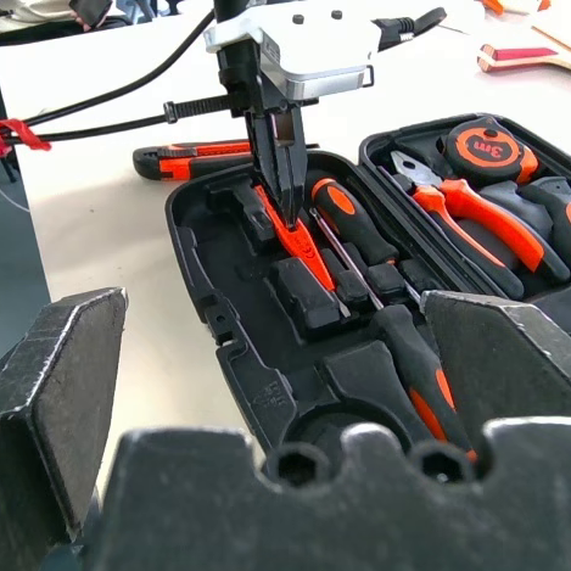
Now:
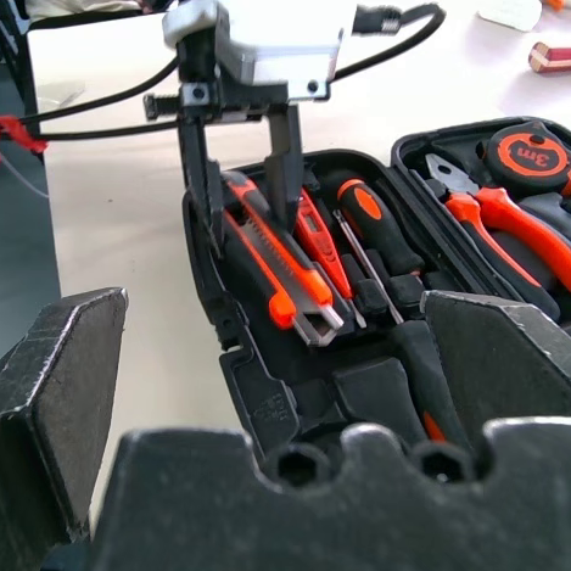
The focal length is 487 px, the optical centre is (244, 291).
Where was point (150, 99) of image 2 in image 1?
moved
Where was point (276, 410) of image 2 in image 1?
[274, 397]
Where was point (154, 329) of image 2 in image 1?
[147, 330]
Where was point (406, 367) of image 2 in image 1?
[390, 347]
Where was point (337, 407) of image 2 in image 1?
[330, 389]
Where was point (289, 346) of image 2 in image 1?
[279, 337]
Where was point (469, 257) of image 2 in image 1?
[439, 244]
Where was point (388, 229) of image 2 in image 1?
[362, 223]
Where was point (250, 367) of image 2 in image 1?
[245, 358]
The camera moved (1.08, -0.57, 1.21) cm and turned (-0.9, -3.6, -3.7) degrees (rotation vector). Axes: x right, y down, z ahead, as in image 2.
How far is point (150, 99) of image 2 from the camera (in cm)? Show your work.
In image 1: it moved, so can't triangulate
Depth by eye ≈ 24.7 cm
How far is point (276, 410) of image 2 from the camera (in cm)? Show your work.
In image 1: (274, 397)
Lens distortion: small
With the camera's turn undone = (274, 397) rotated by (0.9, 3.6, 3.7) degrees = (298, 392)
Shift in x = 298 - 276 = 22 px
Pixels from centre = 298 - 244 = 54 px
Depth = (focal length · move right - pixels from centre · move ahead) / shift = (487 · 1.08 - 54 · 1.21) / 22 = (525.96 - 65.34) / 22 = 460.62 / 22 = 20.9 cm
